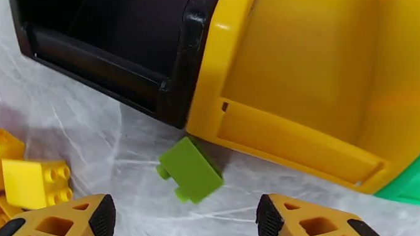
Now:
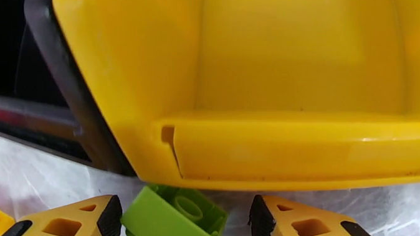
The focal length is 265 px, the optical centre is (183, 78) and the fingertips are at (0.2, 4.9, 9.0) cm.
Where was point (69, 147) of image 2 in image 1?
[134, 97]
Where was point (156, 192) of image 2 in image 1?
[191, 141]
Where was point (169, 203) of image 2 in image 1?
[199, 151]
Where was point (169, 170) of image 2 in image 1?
[213, 128]
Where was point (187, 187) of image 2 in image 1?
[215, 143]
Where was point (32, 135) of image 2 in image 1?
[99, 79]
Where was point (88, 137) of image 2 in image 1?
[169, 95]
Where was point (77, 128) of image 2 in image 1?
[163, 87]
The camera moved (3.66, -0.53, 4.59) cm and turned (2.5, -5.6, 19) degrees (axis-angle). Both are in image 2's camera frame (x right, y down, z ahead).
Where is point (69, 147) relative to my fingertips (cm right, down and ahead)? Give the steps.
In image 1: (134, 97)
Lens distortion: too large to triangulate
Depth ≈ 8.7 cm
Right of the camera ≈ -4.1 cm
Down from the camera ≈ 2.5 cm
From the fingertips = (right, down, depth) - fingertips = (-4.1, 2.5, 8.7) - (0.2, 4.9, 9.0) = (-4.3, -2.4, -0.3) cm
Between the fingers? no
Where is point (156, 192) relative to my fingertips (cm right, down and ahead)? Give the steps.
In image 1: (191, 141)
Lens distortion: small
Corrected for the turn = (191, 141) rotated by (-2.5, 5.6, -19) degrees = (239, 143)
Parallax in x = 239 - 156 = 83 px
Pixels from centre = 239 - 183 = 56 px
Depth = (focal length × move right - pixels from centre × move ahead) / parallax = (265 × 3.66 - 56 × 4.59) / 83 = (969.9 - 257.04) / 83 = 712.86 / 83 = 8.6 cm
Right of the camera ≈ -0.9 cm
Down from the camera ≈ 4.0 cm
From the fingertips = (right, down, depth) - fingertips = (-0.9, 4.0, 8.6) - (0.2, 4.9, 9.0) = (-1.1, -0.9, -0.4) cm
Between the fingers? yes
